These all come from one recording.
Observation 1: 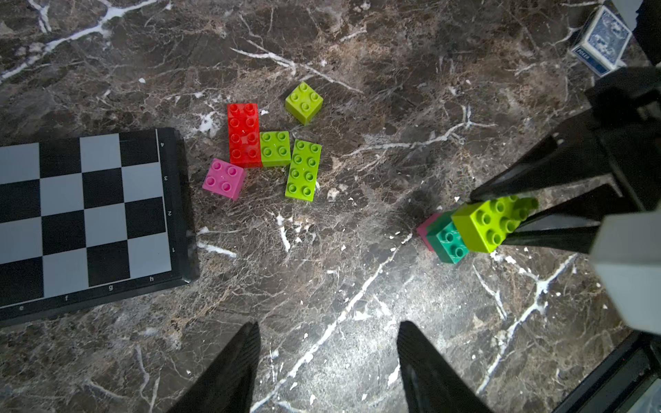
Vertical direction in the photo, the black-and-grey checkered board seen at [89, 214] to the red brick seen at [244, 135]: up.
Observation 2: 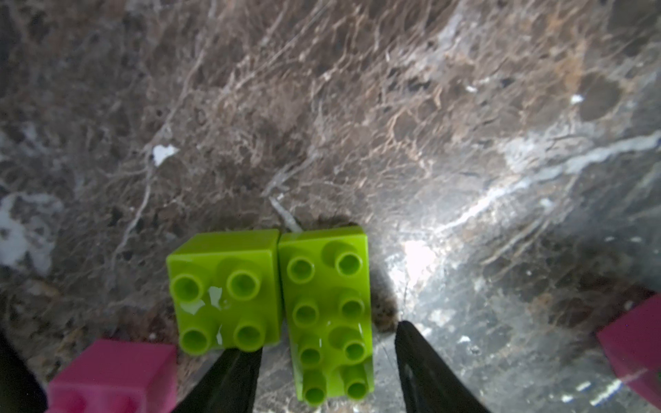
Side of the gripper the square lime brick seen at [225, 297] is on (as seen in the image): left
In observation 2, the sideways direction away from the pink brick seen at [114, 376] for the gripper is right.
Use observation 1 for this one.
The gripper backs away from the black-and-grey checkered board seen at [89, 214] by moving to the right.
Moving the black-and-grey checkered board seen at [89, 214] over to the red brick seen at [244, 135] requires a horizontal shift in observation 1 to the right.
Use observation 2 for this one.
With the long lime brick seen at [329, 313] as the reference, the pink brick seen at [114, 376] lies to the left in the picture.
